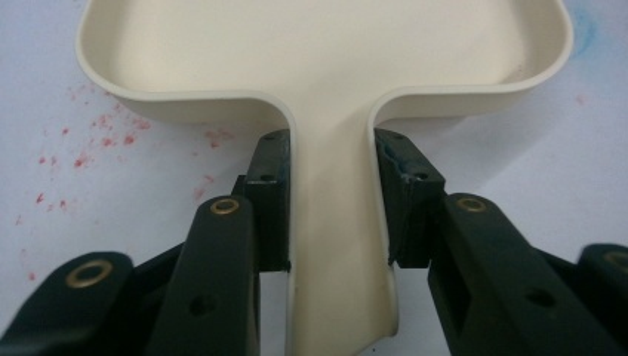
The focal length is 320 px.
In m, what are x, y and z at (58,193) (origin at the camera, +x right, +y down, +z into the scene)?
(-0.114, 0.007, 0.142)

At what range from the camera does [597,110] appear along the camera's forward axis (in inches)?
5.47

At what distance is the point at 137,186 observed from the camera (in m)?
0.140

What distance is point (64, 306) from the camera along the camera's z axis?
0.156 ft

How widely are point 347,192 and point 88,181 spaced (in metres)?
0.117

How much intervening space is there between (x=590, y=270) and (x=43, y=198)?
7.54 inches

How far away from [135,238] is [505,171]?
0.527ft

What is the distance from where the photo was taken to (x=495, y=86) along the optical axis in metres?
0.097

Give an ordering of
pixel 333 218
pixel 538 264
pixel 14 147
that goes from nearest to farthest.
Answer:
1. pixel 538 264
2. pixel 333 218
3. pixel 14 147

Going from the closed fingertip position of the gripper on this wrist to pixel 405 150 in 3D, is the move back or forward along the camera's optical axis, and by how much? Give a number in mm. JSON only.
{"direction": "back", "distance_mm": 19}

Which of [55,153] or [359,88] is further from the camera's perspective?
[55,153]

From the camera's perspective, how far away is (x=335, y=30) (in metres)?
0.124

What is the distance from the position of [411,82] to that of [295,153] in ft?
0.169

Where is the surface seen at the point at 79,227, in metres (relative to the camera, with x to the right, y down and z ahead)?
(-0.102, 0.021, 0.139)

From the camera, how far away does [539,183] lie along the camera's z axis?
0.443 feet

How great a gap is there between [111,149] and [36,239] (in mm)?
51

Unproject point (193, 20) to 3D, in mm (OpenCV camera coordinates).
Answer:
(-48, -63, 127)

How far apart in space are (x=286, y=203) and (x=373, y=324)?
4.6 centimetres

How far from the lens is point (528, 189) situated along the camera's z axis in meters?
0.135

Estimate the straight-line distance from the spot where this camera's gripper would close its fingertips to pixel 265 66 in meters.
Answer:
0.044

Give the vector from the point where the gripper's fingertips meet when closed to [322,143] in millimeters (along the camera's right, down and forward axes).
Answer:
(-2, -7, 1)

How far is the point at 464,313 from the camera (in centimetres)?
6.6

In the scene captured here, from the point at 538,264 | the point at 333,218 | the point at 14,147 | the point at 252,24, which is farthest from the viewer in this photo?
the point at 14,147

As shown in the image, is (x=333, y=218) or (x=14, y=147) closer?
(x=333, y=218)

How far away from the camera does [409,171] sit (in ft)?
0.257

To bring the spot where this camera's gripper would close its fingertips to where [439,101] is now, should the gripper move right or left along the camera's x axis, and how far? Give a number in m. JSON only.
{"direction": "right", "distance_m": 0.035}
